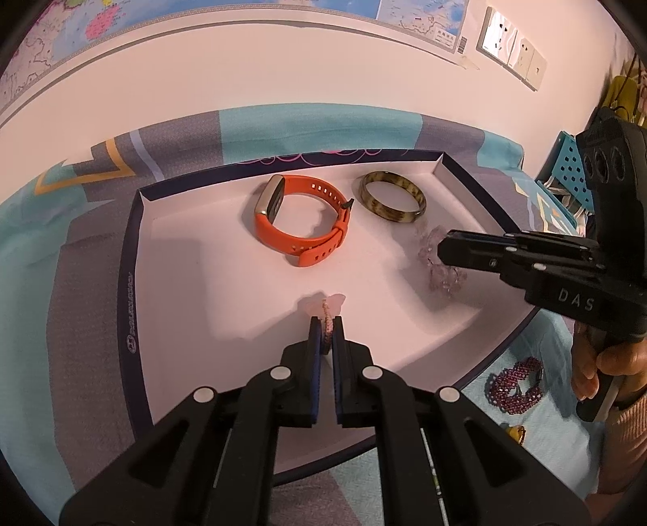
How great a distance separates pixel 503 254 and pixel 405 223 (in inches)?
3.60

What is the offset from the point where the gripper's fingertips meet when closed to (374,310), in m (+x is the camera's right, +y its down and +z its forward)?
(0.030, -0.006, 0.013)

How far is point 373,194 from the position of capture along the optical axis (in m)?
0.209

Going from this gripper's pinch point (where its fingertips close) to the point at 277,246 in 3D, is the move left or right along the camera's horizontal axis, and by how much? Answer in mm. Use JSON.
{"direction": "left", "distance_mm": 29}

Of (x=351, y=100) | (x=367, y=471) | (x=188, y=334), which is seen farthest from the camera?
(x=351, y=100)

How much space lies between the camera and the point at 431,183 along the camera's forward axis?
9.54 inches

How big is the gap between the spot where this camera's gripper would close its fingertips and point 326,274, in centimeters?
3.5

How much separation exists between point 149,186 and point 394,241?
0.186 meters

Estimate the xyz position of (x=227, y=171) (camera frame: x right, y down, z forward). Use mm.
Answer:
(-71, -66, 164)

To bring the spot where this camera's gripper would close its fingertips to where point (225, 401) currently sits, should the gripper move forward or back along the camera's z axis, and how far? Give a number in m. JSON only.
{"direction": "back", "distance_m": 0.062}

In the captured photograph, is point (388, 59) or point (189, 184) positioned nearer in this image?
point (189, 184)

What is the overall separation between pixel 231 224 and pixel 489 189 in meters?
0.310

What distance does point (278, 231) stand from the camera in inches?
5.59

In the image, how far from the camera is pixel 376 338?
133 mm

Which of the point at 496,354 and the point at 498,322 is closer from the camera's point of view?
the point at 496,354

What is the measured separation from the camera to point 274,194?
15.8 cm

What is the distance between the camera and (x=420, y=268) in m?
0.168

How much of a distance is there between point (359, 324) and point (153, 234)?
0.153 metres

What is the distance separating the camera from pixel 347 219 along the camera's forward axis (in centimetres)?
16.2

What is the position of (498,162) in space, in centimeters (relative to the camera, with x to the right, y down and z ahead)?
(36.8, -20.8, 40.1)

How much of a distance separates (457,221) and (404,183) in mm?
64

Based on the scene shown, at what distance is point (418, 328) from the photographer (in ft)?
0.460

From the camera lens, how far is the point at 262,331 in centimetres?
12.5

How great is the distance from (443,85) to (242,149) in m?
0.289

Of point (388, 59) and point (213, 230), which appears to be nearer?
point (213, 230)

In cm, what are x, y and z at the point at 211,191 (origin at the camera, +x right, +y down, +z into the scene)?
(-8.4, -5.2, 16.7)

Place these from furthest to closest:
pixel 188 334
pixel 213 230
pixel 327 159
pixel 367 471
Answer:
pixel 327 159 → pixel 213 230 → pixel 188 334 → pixel 367 471
